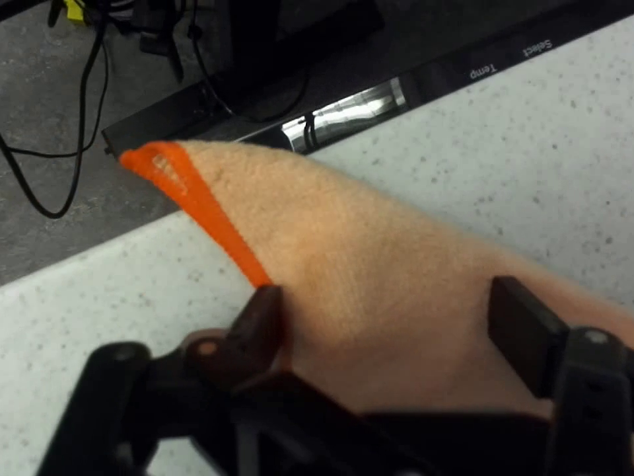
The point at (629, 286) or the towel at (349, 225), farther from camera? Use a full sentence. In terms of distance to the camera, between the point at (629, 286) and the towel at (349, 225) the larger belongs to the point at (629, 286).
The point at (353, 218) or the point at (351, 419), farther from camera? Use a full sentence. In terms of distance to the camera, between the point at (353, 218) and the point at (351, 419) the larger belongs to the point at (353, 218).
The point at (570, 334) or the point at (8, 300), farther from camera? Use a full sentence. In terms of distance to the camera, between the point at (570, 334) and the point at (8, 300) the larger belongs to the point at (8, 300).
Find the distance between the point at (625, 389) and the camera. No need to be exact. Use a full sentence. By my estimate, the point at (625, 389) is 10 cm from the camera.
Estimate, in the real 3D scene, the distance from the towel at (349, 225) to the point at (8, 300). No need to be exact. Use a full sentence. The 3D distance between the towel at (349, 225) and the point at (8, 300) comes to 11 cm.
depth of the point at (172, 395)
No need to be exact. Use a full sentence. From where the picture was taken, the point at (172, 395) is about 10 cm away.
